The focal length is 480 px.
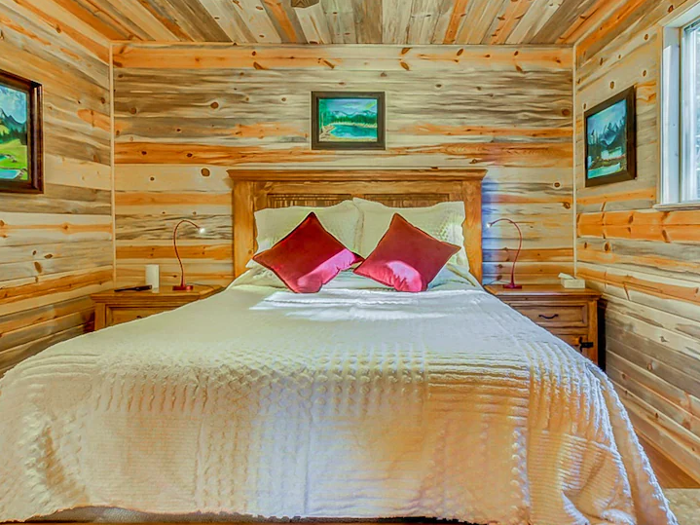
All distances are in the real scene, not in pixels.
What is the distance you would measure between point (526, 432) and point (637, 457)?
1.01 feet

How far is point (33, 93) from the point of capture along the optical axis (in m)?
2.75

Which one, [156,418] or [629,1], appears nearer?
[156,418]

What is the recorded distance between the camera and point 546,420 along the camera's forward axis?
1183 mm

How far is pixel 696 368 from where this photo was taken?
7.19ft

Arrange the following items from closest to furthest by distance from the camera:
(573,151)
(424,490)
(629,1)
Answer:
(424,490)
(629,1)
(573,151)

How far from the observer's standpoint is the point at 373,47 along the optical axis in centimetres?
349

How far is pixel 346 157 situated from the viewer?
11.6 feet

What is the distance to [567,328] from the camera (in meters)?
3.00

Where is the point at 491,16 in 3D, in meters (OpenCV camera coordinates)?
(0.88, -1.54, 3.01)

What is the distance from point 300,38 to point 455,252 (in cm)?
188

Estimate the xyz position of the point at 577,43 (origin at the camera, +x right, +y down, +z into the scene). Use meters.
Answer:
(1.62, -1.55, 3.41)

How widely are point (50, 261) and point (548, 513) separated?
2939 mm

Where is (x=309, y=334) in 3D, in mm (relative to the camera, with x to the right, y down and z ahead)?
(-127, 227, 1509)

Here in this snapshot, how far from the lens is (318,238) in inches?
111

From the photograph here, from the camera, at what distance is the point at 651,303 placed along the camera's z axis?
2.55 metres

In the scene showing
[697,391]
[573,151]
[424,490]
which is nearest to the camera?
[424,490]

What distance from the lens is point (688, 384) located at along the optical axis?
225 cm

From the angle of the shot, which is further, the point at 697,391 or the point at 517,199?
the point at 517,199

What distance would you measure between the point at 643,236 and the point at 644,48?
1044mm

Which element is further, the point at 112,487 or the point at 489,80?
the point at 489,80

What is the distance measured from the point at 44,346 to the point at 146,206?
47.0 inches

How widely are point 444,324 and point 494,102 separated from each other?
96.7 inches
